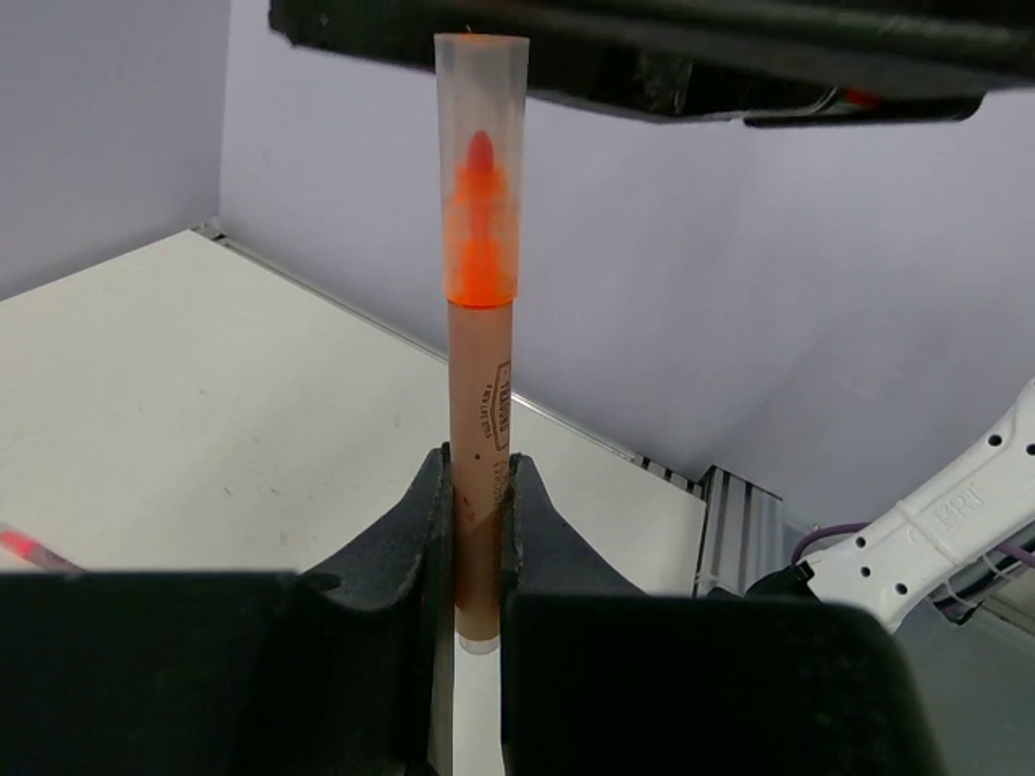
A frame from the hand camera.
Q1. From this photo, how wide is the translucent cap at 479,68?
A1. 1.2 cm

Q2. The translucent cap at 479,68, length end to end?
[A] 3.8 cm [B] 6.7 cm
A2. A

Q3. Guess how far the translucent cap at 479,68 is from the lens.
[A] 3.9 cm [B] 8.4 cm
A3. B

